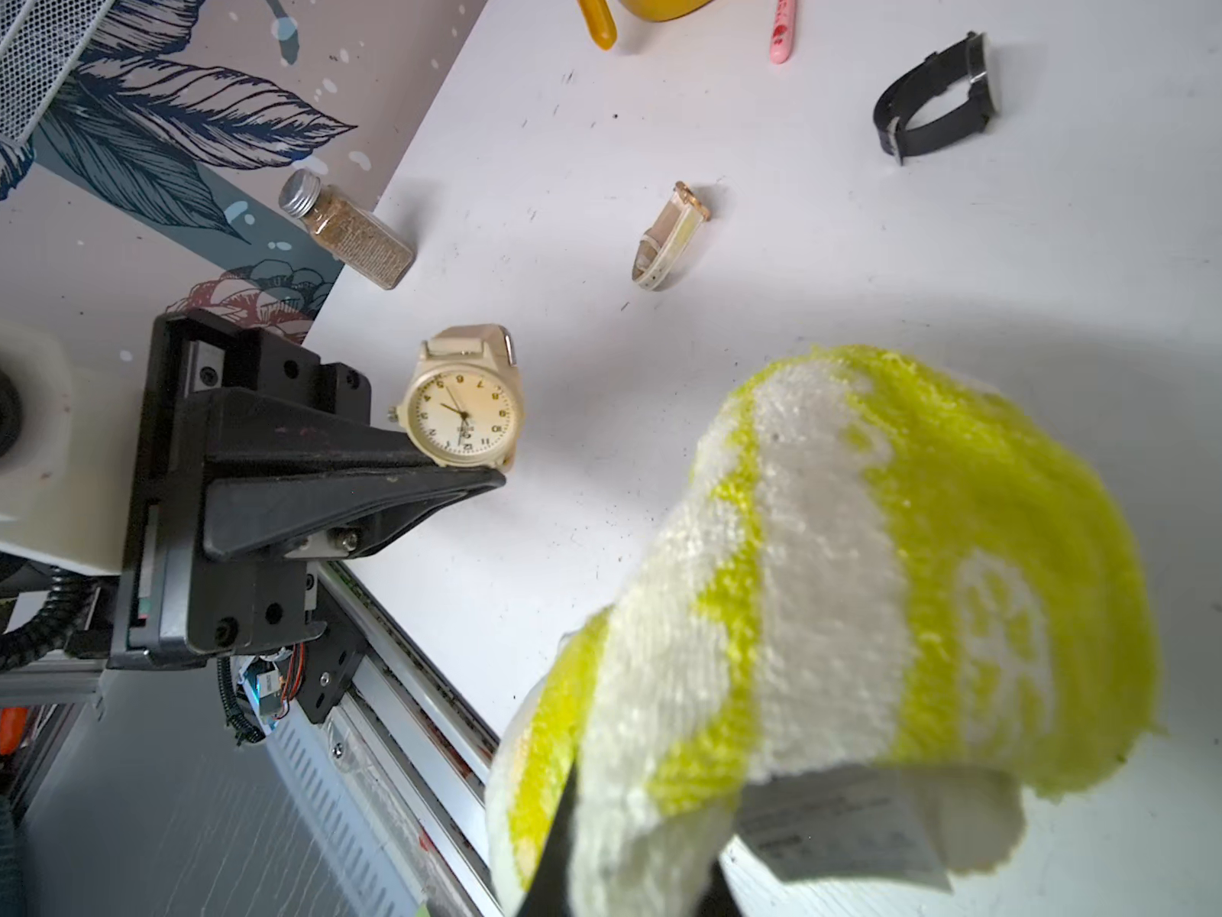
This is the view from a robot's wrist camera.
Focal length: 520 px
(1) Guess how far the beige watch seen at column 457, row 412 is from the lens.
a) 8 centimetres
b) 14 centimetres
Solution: b) 14 centimetres
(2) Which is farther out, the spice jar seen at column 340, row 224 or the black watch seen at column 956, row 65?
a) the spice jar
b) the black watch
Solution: a) the spice jar
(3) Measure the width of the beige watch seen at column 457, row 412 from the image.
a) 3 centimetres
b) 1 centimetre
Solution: a) 3 centimetres
